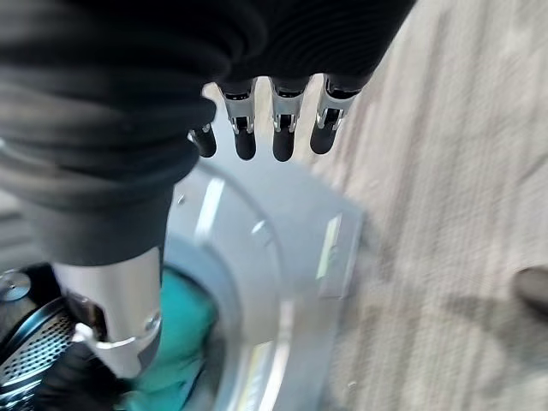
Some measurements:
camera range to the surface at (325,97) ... 0.130 meters.
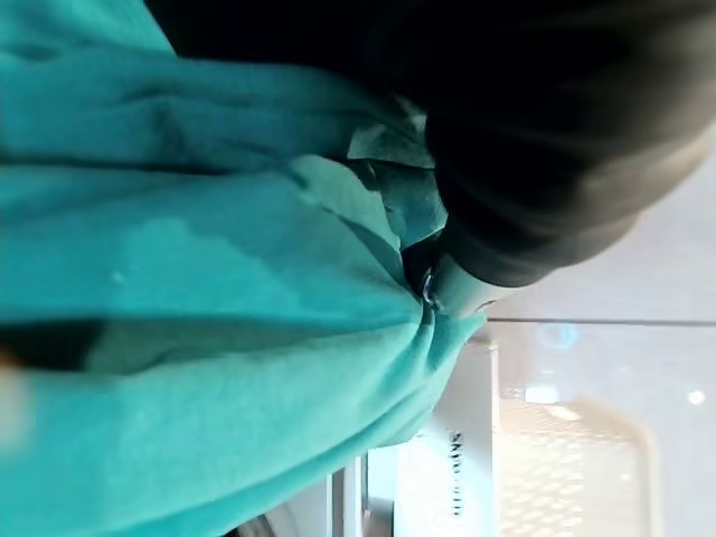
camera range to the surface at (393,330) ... 0.097 meters.
